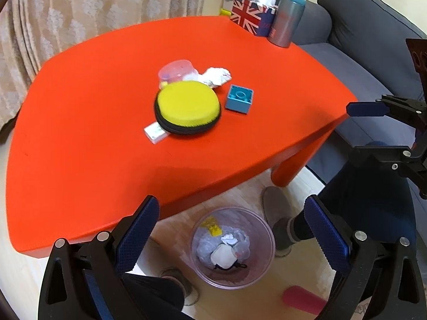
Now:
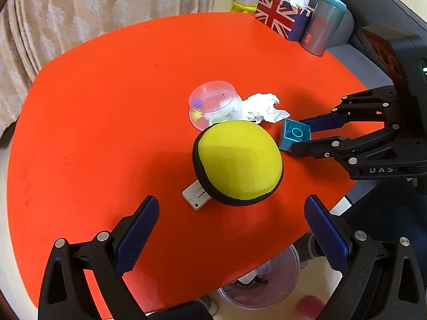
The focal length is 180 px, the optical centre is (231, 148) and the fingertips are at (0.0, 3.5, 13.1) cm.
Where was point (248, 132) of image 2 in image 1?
[194, 86]
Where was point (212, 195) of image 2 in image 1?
[163, 125]
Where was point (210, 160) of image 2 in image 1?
[164, 103]
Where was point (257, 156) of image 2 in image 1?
[198, 99]
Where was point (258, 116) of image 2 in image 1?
[209, 82]
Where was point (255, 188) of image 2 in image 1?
[194, 118]
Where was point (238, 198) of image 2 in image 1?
[181, 124]
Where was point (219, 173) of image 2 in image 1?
[169, 110]
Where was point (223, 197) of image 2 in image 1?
[170, 125]
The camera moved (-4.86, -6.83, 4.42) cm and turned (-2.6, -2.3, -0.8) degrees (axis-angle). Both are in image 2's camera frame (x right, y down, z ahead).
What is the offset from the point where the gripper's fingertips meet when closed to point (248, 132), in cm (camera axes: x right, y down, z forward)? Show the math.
Same point in image 1: (194, 86)
Lens distortion: too large to triangulate
Estimated depth ≈ 15.5 cm
Right of the camera = (x - centre x) · depth / focal length = (248 - 231) · 15.5 / 180 = 1.5 cm
Down from the camera = (y - centre y) · depth / focal length = (132 - 148) · 15.5 / 180 = -1.4 cm
Offset = (right, down, depth) - fingertips = (1.5, -1.4, 15.5) - (0.0, 3.5, 13.1) = (1.5, -4.9, 2.4) cm
Would closing now pinch that exact spot? no
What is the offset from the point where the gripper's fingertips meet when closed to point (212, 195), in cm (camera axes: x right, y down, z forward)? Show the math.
Same point in image 1: (163, 125)
Lens distortion: small
Corrected for the turn = (163, 125) rotated by (2.6, 2.3, 0.8) degrees = (171, 116)
Parallax in y = 116 - 195 = -79 px
Pixels from centre = 116 - 148 = -32 px
Depth = (focal length · move down - pixels from centre · move ahead) / parallax = (180 · (-6.83) - (-32) · 4.42) / (-79) = (-1229.4 - (-141.44)) / (-79) = -1087.96 / (-79) = 13.8 cm
Right of the camera = (x - centre x) · depth / focal length = (212 - 231) · 13.8 / 180 = -1.5 cm
Down from the camera = (y - centre y) · depth / focal length = (195 - 148) · 13.8 / 180 = 3.6 cm
Offset = (right, down, depth) - fingertips = (-1.5, 3.6, 13.8) - (0.0, 3.5, 13.1) = (-1.5, 0.1, 0.7) cm
Would closing now pinch that exact spot? maybe
